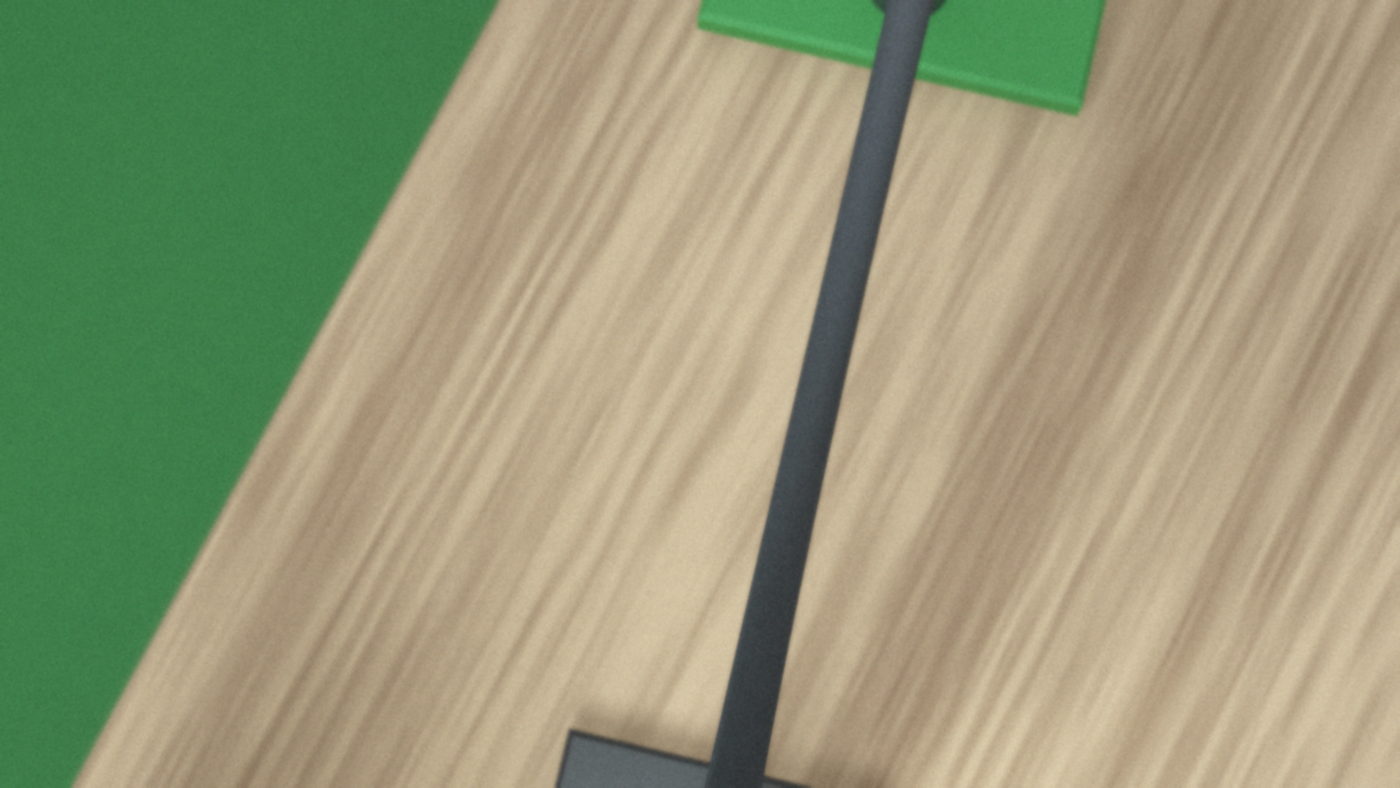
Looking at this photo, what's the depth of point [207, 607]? 71.3 centimetres
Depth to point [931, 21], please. 72.3 centimetres
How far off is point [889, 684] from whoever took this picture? 70.9 centimetres
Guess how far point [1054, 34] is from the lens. 72.2 centimetres
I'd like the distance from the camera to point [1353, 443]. 71.9 centimetres
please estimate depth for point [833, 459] 71.9 centimetres
